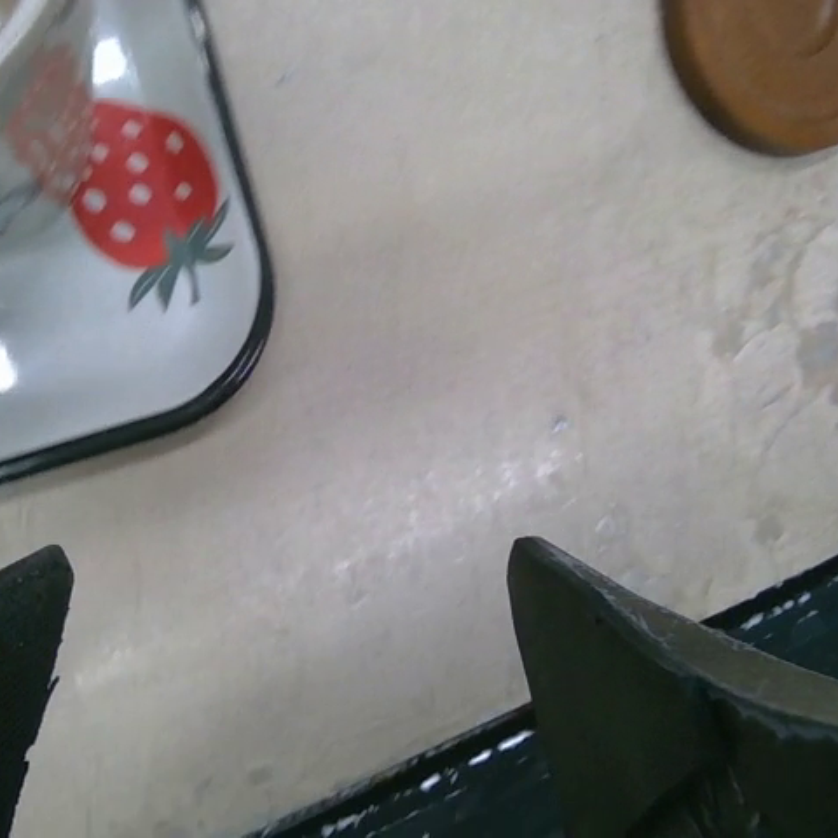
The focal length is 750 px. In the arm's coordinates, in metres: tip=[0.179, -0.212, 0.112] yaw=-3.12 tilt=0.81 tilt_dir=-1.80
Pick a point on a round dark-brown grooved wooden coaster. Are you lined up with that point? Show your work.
Round dark-brown grooved wooden coaster: pixel (793, 65)
Where the gripper would land if lowered vertically: (230, 486)
Offset right in the picture ≈ 0.207 m
Offset up in the picture ≈ 0.154 m
Picture right, in the arm's axes = (cos(yaw), sin(yaw)) = (cos(-3.12), sin(-3.12)) = (-1.000, -0.022)
Picture up, in the arm's axes = (-sin(yaw), cos(yaw)) = (0.022, -1.000)
Move = offset right × picture right + offset up × picture up = 0.207 × (-1.000, -0.022) + 0.154 × (0.022, -1.000) = (-0.204, -0.159) m
Target = tip + move = (0.179, -0.212) + (-0.204, -0.159) = (-0.025, -0.371) m
Length of the move = √((-0.204)² + (-0.159)²) = 0.259 m
Lined up (within 0.02 m)? 0.259 ≥ 0.02, so no
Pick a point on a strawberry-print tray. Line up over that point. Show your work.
Strawberry-print tray: pixel (84, 336)
Where the gripper would land if lowered vertically: (230, 486)
Offset right in the picture ≈ -0.045 m
Offset up in the picture ≈ 0.048 m
Picture right, in the arm's axes = (cos(yaw), sin(yaw)) = (cos(-3.12), sin(-3.12)) = (-1.000, -0.022)
Picture up, in the arm's axes = (-sin(yaw), cos(yaw)) = (0.022, -1.000)
Move = offset right × picture right + offset up × picture up = -0.045 × (-1.000, -0.022) + 0.048 × (0.022, -1.000) = (0.046, -0.047) m
Target = tip + move = (0.179, -0.212) + (0.046, -0.047) = (0.225, -0.259) m
Length of the move = √(0.046² + (-0.047)²) = 0.066 m
Lined up before moving (within 0.02 m)? 0.066 ≥ 0.02, so no
